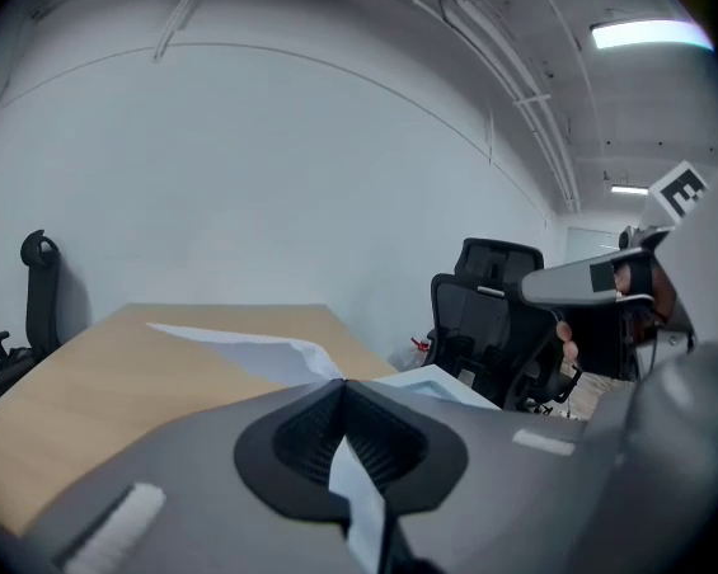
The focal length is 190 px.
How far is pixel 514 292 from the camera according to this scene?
0.56m

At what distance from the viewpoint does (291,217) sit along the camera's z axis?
33.55 inches

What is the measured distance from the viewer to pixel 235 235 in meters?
0.75

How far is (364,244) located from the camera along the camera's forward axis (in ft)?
3.49

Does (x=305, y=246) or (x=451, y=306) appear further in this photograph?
(x=305, y=246)

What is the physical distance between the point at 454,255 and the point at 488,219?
2.171 feet

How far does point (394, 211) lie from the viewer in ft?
3.65

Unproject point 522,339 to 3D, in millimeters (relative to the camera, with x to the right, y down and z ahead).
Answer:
(613, 195, 586)

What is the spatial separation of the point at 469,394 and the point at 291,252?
874 mm

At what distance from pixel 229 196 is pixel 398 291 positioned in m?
1.09

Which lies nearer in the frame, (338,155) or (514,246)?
(514,246)

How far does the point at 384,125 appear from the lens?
957mm

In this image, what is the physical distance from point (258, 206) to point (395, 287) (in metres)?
0.91

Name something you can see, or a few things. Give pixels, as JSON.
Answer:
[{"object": "sheet", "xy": [256, 347]}]

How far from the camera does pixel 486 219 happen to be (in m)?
1.60

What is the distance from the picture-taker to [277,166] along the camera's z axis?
0.76m

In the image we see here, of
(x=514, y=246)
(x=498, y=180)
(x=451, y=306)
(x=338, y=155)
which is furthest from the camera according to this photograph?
(x=498, y=180)

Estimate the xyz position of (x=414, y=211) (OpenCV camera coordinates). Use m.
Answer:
(0.368, -0.494, 1.187)
